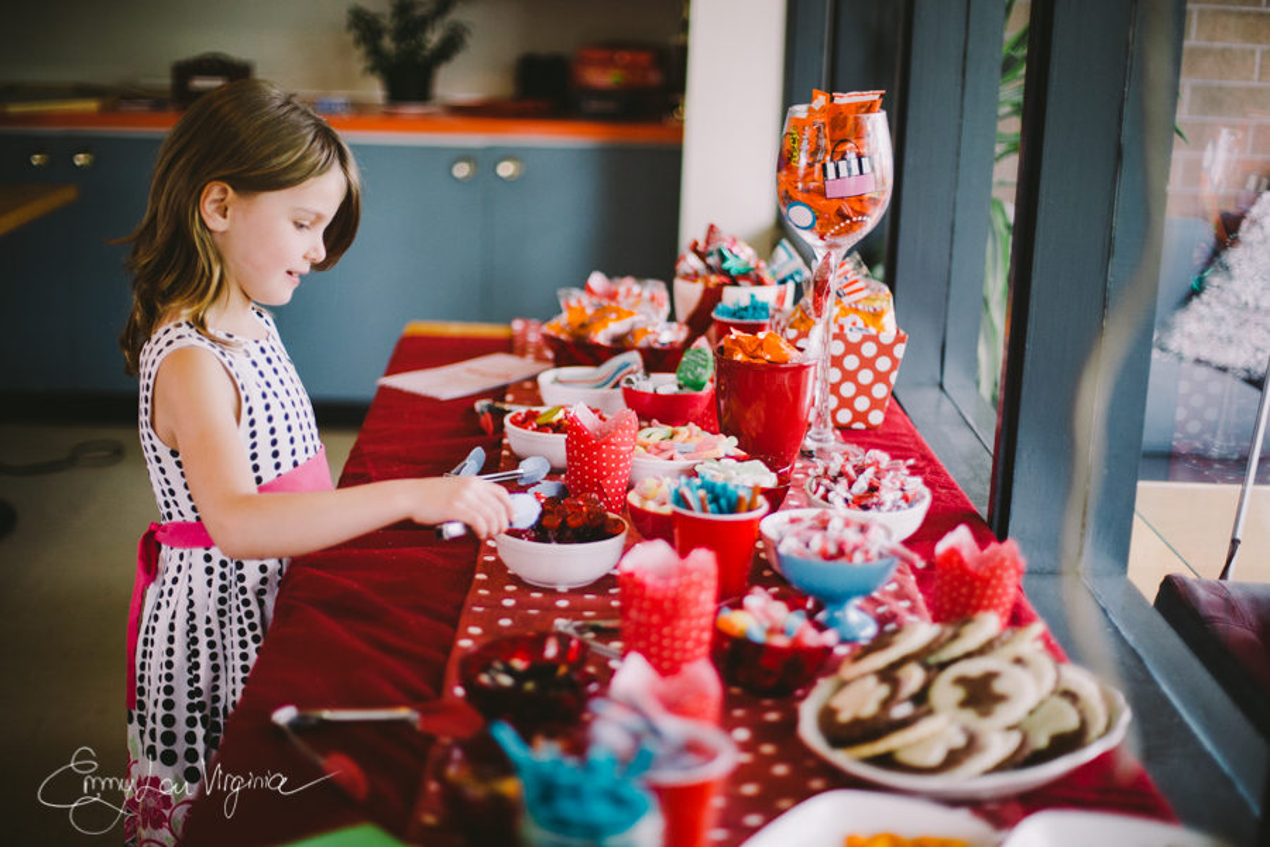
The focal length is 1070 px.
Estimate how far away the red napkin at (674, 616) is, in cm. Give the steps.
Edge pixels: (662, 539), (662, 675)
Actual size ≈ 10.1 cm
Size in the image = 675 - 539 = 136 px
Distance = focal length × actual size / size in the image = 1070 × 10.1 / 136 = 79.5 cm
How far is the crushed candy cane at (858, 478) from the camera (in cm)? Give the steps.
Edge pixels: (811, 472), (923, 493)
Actual size ≈ 12.2 cm
Size in the image = √((923 - 811)² + (493 - 472)²) = 114 px
Distance = focal length × actual size / size in the image = 1070 × 12.2 / 114 = 114.5 cm
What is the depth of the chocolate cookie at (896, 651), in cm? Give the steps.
Edge pixels: (837, 673), (941, 624)
Actual size ≈ 7.9 cm
Size in the image = √((941 - 837)² + (673 - 624)²) = 115 px
Distance = focal length × actual size / size in the image = 1070 × 7.9 / 115 = 73.5 cm
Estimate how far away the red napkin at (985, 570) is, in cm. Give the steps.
Edge pixels: (963, 524), (963, 618)
Actual size ≈ 7.7 cm
Size in the image = 618 - 524 = 94 px
Distance = focal length × actual size / size in the image = 1070 × 7.7 / 94 = 87.6 cm
